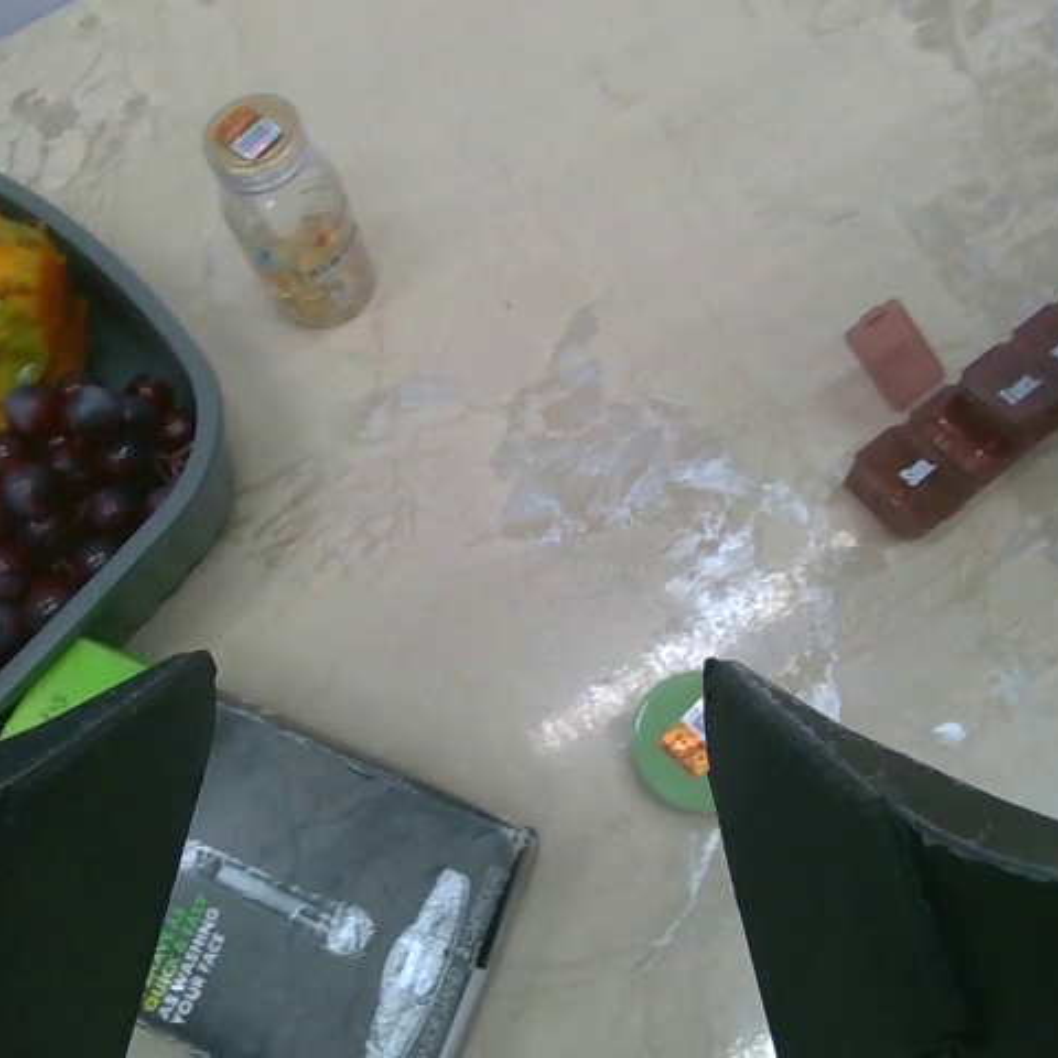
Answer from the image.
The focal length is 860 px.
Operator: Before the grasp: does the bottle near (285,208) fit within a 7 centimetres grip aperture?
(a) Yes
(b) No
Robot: (a) Yes
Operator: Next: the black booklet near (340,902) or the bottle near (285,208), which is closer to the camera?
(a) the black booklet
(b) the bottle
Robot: (a) the black booklet
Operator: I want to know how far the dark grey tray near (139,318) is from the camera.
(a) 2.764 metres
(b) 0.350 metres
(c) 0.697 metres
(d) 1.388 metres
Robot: (b) 0.350 metres
